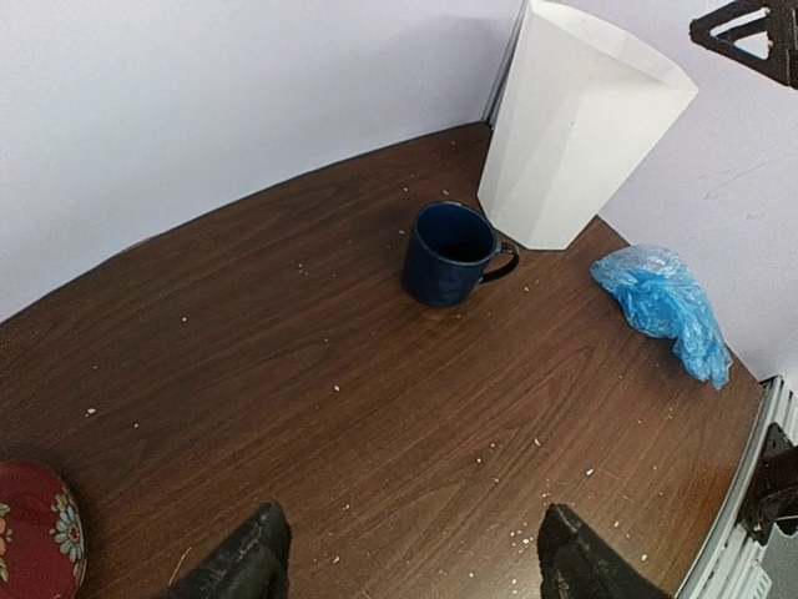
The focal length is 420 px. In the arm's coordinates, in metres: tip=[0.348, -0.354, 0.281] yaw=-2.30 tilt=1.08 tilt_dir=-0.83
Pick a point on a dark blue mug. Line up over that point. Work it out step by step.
Dark blue mug: at (453, 246)
Where the gripper would land: (350, 565)
Gap right in the image ≈ 0.087 m
Gap up in the image ≈ 0.332 m
Image right, in the arm's axes = (cos(yaw), sin(yaw)) = (cos(-2.30), sin(-2.30)) = (-0.666, -0.746)
Image up, in the arm's axes = (-sin(yaw), cos(yaw)) = (0.746, -0.666)
Move = gap right × image right + gap up × image up = 0.087 × (-0.666, -0.746) + 0.332 × (0.746, -0.666) = (0.190, -0.286) m
Target = tip + move = (0.348, -0.354) + (0.190, -0.286) = (0.538, -0.640) m
Length of the move = √(0.190² + (-0.286)²) = 0.343 m
Lined up before moving (within 0.02 m)? 0.343 ≥ 0.02, so no
